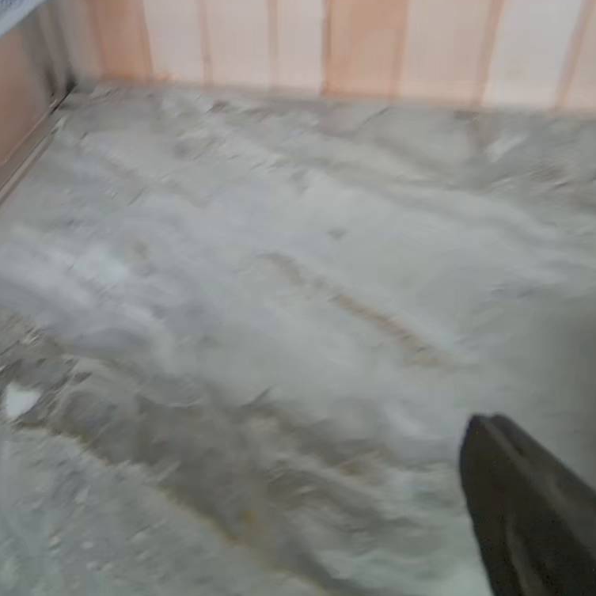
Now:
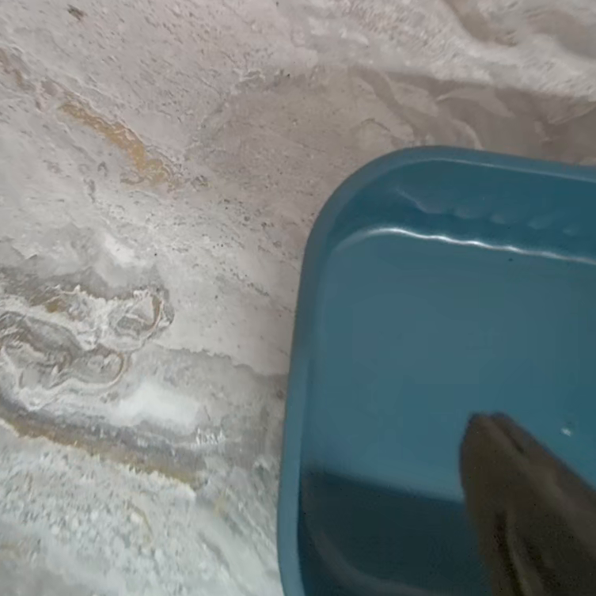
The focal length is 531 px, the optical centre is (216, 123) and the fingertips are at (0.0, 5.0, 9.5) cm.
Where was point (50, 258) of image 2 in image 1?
[340, 423]
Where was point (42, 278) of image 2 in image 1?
[334, 441]
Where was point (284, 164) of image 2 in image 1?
[555, 360]
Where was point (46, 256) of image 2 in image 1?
[336, 421]
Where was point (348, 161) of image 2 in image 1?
out of view
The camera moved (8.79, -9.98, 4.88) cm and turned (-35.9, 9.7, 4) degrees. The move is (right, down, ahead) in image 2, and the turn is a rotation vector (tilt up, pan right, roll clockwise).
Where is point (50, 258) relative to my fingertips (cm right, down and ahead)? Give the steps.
In image 1: (340, 423)
Lens distortion: small
With the camera's turn undone = (340, 423) rotated by (35.9, -9.7, -4) degrees = (243, 55)
Shift in y = 55 − 258 = -203 px
Pixels from centre = 55 − 123 = -68 px
Depth = (focal length × move down − pixels from centre × move ahead) ÷ shift = (531 × (-9.98) − (-68) × 4.88) ÷ (-203) = (-5299.38 − (-331.84)) ÷ (-203) = -4967.54 ÷ (-203) = 24.5 cm
Right of the camera ≈ -7.7 cm
Down from the camera ≈ 5.8 cm
Offset = (right, down, depth) − fingertips = (-7.7, 5.8, 24.5) − (0.0, 5.0, 9.5) = (-7.7, 0.8, 15.0) cm
Between the fingers? no
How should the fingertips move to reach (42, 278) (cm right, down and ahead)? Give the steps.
In image 1: (334, 441)
Lens distortion: small
With the camera's turn undone = (334, 441) rotated by (35.9, -9.7, -4) degrees = (238, 69)
Shift in y = 69 − 278 = -209 px
Pixels from centre = 69 − 123 = -54 px
Depth = (focal length × move down − pixels from centre × move ahead) ÷ shift = (531 × (-9.98) − (-54) × 4.88) ÷ (-209) = (-5299.38 − (-263.52)) ÷ (-209) = -5035.86 ÷ (-209) = 24.1 cm
Right of the camera ≈ -7.9 cm
Down from the camera ≈ 6.6 cm
Offset = (right, down, depth) − fingertips = (-7.9, 6.6, 24.1) − (0.0, 5.0, 9.5) = (-7.9, 1.6, 14.6) cm
Between the fingers? no
